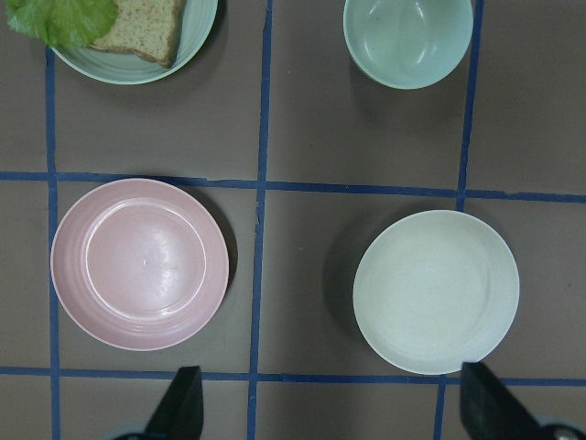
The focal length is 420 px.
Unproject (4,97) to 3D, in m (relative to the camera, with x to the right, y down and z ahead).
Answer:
(-0.332, -0.141, 0.481)

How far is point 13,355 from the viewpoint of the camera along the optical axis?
1.697 feet

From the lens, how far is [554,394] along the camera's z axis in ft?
1.827

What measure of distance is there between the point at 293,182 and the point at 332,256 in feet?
0.334

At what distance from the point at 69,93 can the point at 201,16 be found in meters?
0.175

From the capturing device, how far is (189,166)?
1.642ft

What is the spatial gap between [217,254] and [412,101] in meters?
0.294

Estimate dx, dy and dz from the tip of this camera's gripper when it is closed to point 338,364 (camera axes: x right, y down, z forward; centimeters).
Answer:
(4.2, 12.3, 37.6)

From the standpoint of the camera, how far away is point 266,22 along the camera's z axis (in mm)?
485

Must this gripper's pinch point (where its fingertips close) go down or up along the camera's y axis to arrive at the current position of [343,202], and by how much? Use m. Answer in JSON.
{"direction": "up", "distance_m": 0.081}

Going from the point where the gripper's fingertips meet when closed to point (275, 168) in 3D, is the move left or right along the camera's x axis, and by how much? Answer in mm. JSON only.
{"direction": "left", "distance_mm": 37}

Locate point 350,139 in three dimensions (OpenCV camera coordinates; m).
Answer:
(0.065, -0.097, 0.505)

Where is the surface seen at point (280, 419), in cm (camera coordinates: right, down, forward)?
(-1.9, 25.2, 54.2)

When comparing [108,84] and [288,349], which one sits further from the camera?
[288,349]

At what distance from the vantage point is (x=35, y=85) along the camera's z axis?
0.481 meters

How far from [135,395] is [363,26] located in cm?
52.2

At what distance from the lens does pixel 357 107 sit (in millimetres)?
501

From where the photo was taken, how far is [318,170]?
507 mm

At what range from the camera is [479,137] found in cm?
51.2

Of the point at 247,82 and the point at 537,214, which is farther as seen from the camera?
the point at 537,214

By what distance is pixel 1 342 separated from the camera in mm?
515

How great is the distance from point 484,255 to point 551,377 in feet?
0.647

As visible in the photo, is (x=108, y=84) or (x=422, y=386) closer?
(x=108, y=84)

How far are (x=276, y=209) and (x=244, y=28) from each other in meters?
0.210

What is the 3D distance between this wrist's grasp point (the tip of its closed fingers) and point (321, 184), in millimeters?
364
